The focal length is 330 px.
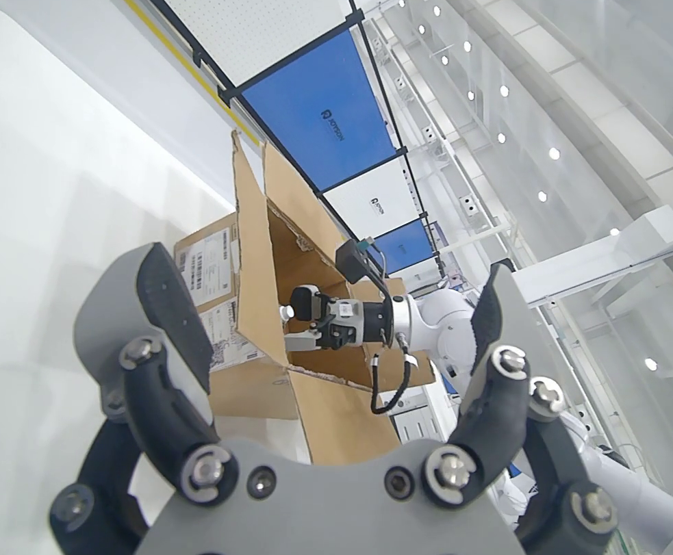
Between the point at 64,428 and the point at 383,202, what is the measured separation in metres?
3.727

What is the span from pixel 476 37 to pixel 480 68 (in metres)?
0.559

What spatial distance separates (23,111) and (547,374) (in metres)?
0.512

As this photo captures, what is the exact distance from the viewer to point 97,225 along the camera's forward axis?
36.9 centimetres

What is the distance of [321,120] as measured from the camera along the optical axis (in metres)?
2.670

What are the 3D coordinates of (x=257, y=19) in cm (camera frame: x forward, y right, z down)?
(193.5, -51.1, -166.5)

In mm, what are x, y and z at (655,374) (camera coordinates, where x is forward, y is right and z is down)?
(5028, 5044, 1562)

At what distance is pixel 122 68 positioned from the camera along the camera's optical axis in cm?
144.3

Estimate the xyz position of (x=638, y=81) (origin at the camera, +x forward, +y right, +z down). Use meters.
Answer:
(3.837, 3.938, -2.540)

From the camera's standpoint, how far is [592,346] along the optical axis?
5832 mm

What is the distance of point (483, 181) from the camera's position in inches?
264.26

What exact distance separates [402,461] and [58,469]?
1.110ft

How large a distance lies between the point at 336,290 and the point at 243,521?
0.627 metres

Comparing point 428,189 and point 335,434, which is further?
point 428,189

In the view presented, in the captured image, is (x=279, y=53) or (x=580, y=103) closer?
(x=279, y=53)

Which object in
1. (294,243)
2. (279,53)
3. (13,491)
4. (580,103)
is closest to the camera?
(13,491)

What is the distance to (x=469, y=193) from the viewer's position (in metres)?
6.633

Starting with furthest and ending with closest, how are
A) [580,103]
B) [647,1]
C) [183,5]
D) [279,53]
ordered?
1. [580,103]
2. [647,1]
3. [279,53]
4. [183,5]

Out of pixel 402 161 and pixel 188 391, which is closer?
pixel 188 391

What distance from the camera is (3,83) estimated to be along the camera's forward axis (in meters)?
0.309

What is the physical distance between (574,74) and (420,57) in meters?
3.406

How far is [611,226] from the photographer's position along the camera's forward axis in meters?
4.722

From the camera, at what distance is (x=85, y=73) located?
48.32 inches
